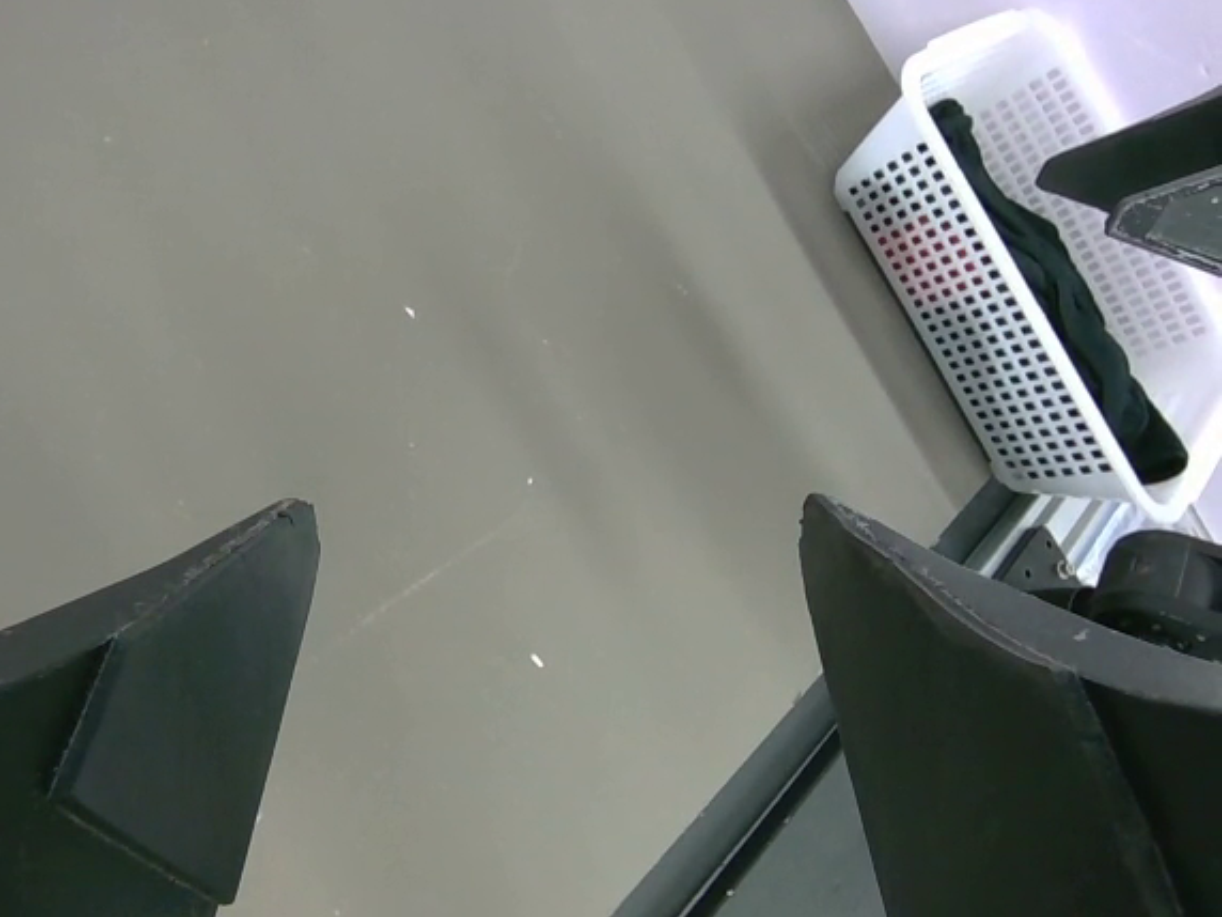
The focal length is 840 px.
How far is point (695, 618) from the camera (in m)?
0.464
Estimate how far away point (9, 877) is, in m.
0.071
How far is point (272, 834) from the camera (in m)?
0.337
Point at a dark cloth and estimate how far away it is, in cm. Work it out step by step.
Pixel: (1158, 456)
Edges: (949, 99), (1170, 477)
Size in pixels = √((1170 − 949)² + (477 − 99)²) = 438 px
Real size ≈ 32.7 cm
Depth = focal length × real size / size in pixels = 840 × 32.7 / 438 = 62.7 cm
